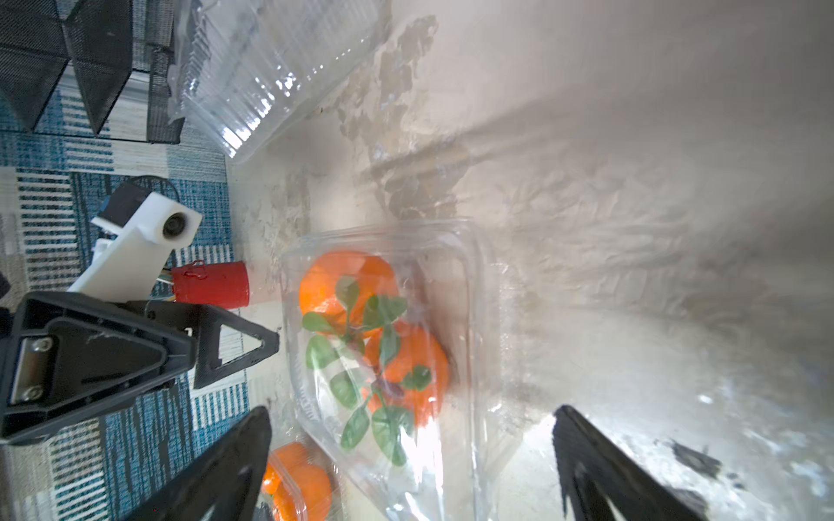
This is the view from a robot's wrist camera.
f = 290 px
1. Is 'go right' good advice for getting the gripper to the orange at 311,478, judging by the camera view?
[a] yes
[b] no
b
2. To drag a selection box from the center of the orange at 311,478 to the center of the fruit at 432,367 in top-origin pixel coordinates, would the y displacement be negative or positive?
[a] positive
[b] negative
b
